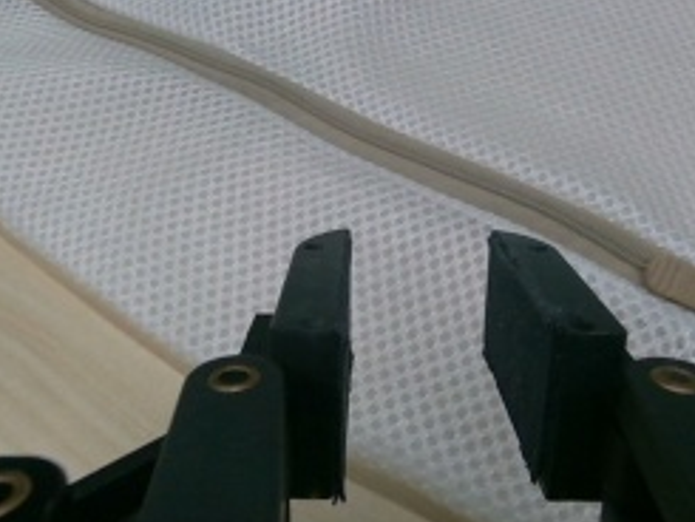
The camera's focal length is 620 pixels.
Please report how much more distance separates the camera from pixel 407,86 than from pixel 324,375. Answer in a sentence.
From the camera, pixel 407,86 is more distant than pixel 324,375 by 12.5 cm.
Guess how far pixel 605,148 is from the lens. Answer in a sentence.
The distance between the camera and pixel 605,148 comes out to 18.3 cm.
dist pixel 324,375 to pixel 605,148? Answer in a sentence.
The 3D distance between pixel 324,375 and pixel 605,148 comes to 14.2 cm.
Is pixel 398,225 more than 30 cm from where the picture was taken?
No.
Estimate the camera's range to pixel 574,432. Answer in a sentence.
The distance from the camera to pixel 574,432 is 7.1 cm.
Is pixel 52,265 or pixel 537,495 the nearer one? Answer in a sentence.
Measured from the camera, the closer of pixel 52,265 and pixel 537,495 is pixel 537,495.
